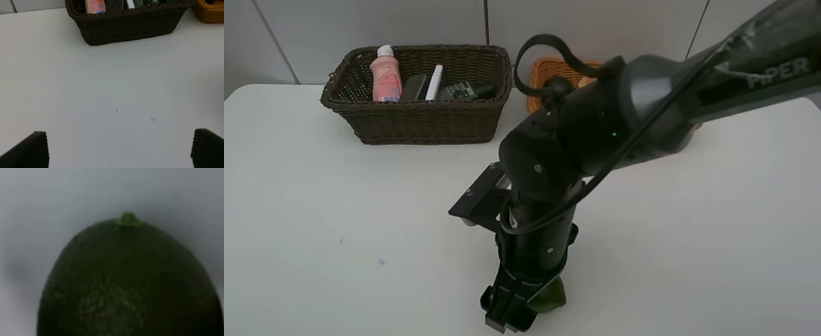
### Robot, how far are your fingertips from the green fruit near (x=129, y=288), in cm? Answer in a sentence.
The Euclidean distance from the gripper fingertips to the green fruit near (x=129, y=288) is 3.2 cm.

